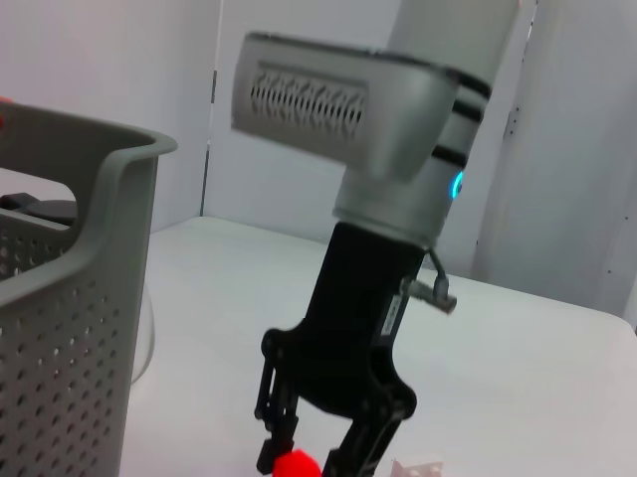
Out of pixel (32, 297) and pixel (262, 23), closest to the camera is pixel (32, 297).
The distance between the camera and pixel (119, 447) comes out to 31 centimeters.
Pixel (625, 132) lies at roughly 76 centimeters from the camera.
From the lens, pixel (331, 379) is about 27 centimeters away.
The direct distance between pixel (32, 297) and pixel (274, 31) works out to 66 centimeters.
Relative to the camera, pixel (203, 115) sits at a depth of 82 centimeters.
Taking depth into account, pixel (119, 447) and pixel (625, 132) are 71 centimeters apart.
